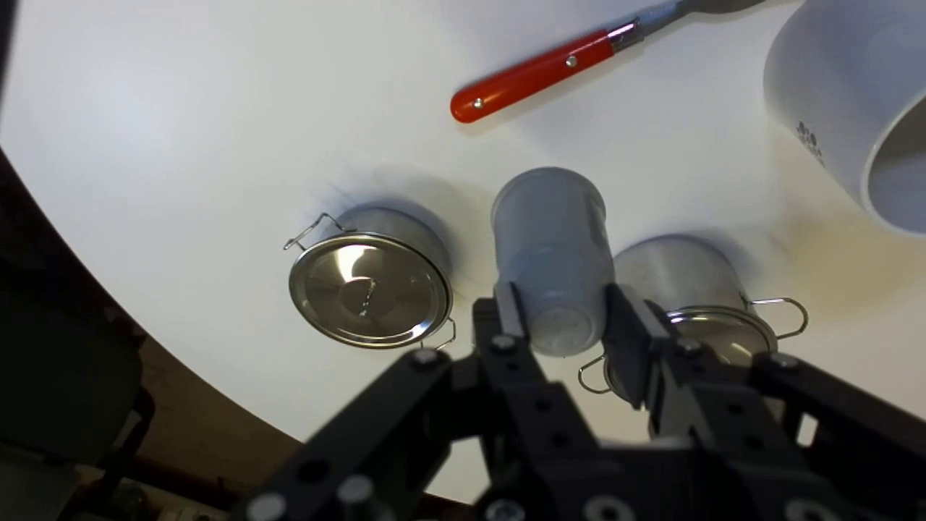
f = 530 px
(1) If you subtract the horizontal image position of the red handle from that of the white mug cup, measured from the left edge, is the result positive?
[A] no
[B] yes
Solution: B
(2) If a sheet slid horizontally across the camera's lens and covered the white mug cup before the red handle, which side did it come in from, left or right?
[A] left
[B] right
Solution: B
